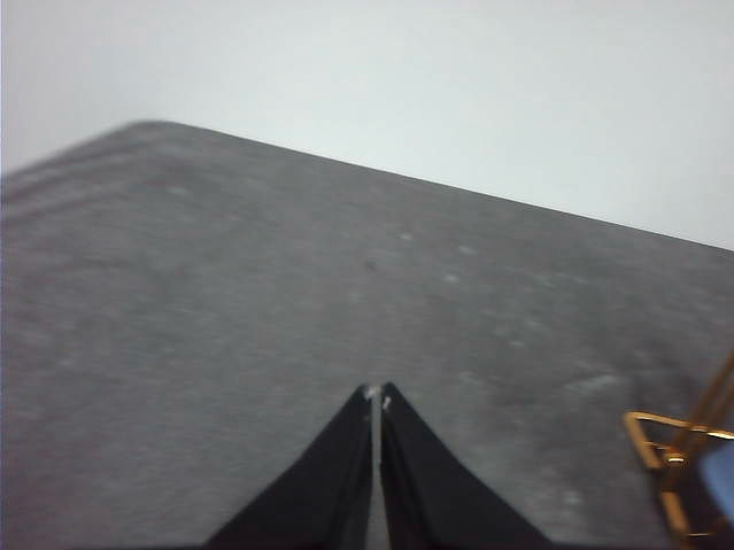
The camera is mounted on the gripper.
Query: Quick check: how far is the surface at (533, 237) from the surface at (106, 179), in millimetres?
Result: About 468 mm
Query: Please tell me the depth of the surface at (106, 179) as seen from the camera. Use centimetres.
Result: About 52.1 cm
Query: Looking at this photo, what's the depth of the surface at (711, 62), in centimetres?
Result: About 60.4 cm
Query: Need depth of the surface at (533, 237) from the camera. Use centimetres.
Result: About 62.0 cm
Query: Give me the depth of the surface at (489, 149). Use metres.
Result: About 0.686 m
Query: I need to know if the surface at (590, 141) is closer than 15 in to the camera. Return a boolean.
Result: False
